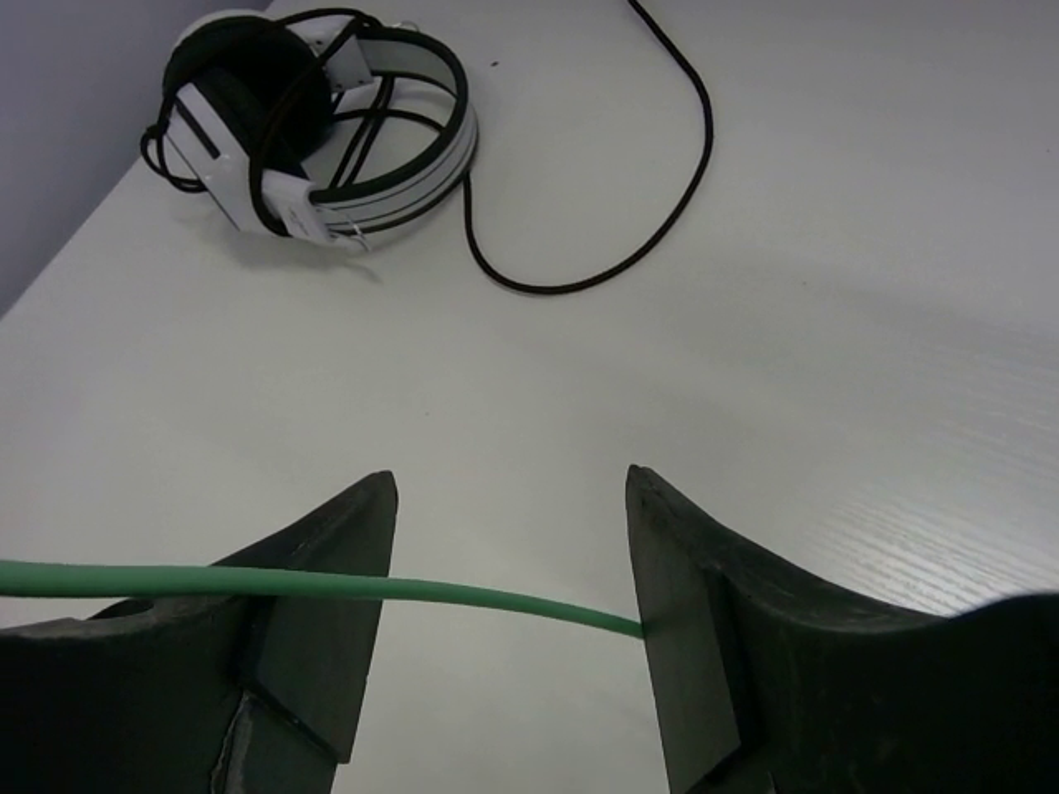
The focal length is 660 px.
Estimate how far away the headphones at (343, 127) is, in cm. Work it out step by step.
Actual size: about 18.3 cm
Opposite edges: (163, 98), (473, 148)
Size in pixels = sqrt((473 - 163)^2 + (148 - 98)^2) = 314 px
Distance = focal length * actual size / size in pixels = 660 * 18.3 / 314 = 38.5 cm
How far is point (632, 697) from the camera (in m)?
0.239
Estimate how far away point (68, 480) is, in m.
0.399
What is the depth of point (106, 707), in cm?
5.2
